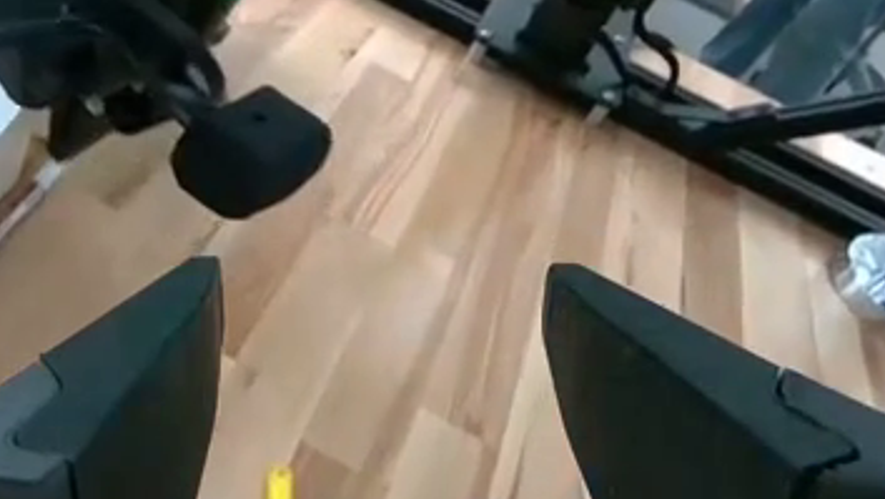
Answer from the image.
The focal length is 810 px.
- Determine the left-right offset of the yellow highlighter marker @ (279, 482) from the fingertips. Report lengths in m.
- Left by 0.030 m
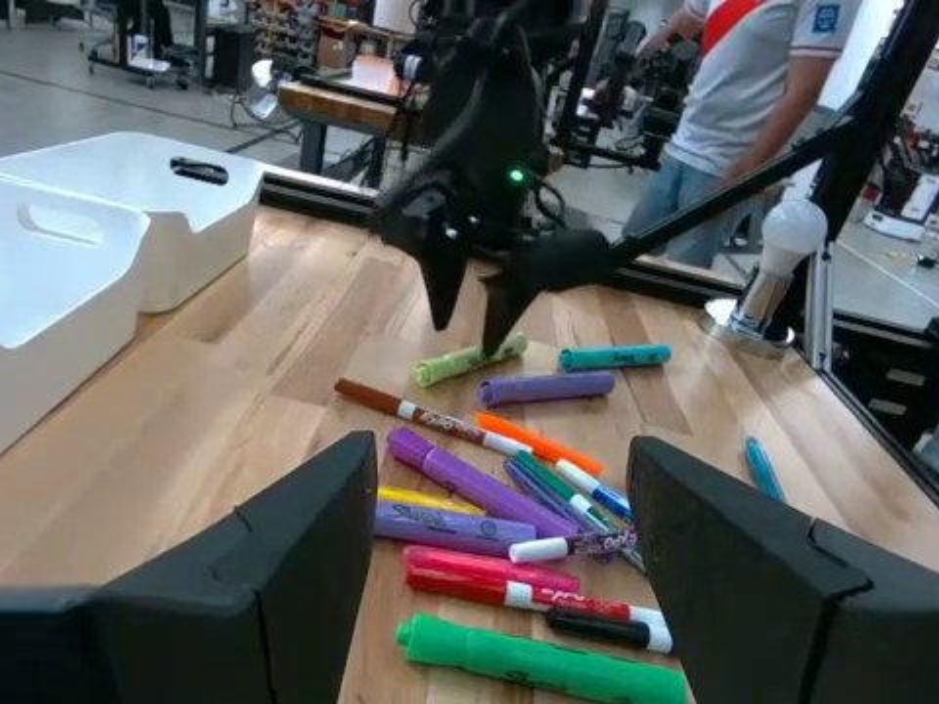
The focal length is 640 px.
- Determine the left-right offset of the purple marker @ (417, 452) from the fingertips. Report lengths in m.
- Left by 0.034 m
